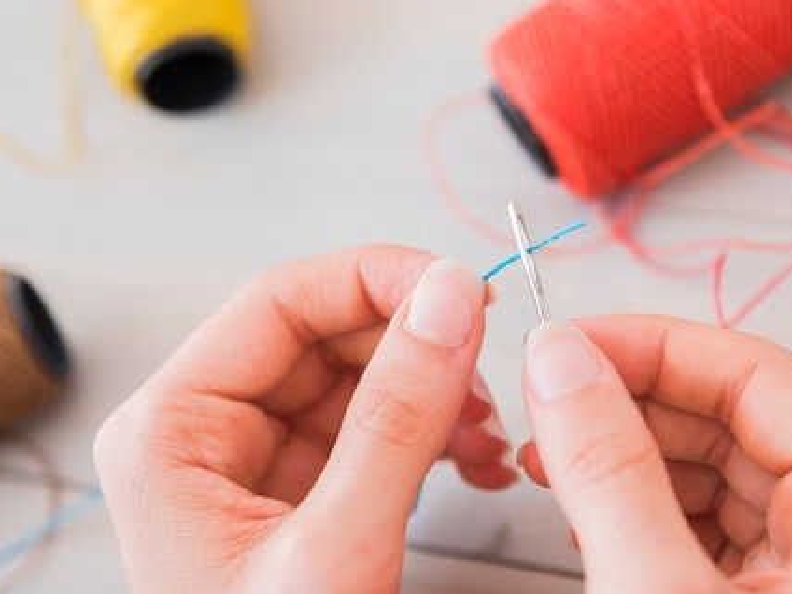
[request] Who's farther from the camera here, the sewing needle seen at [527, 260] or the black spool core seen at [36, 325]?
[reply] the black spool core
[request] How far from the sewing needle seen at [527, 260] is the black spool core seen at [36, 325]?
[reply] 5.5in
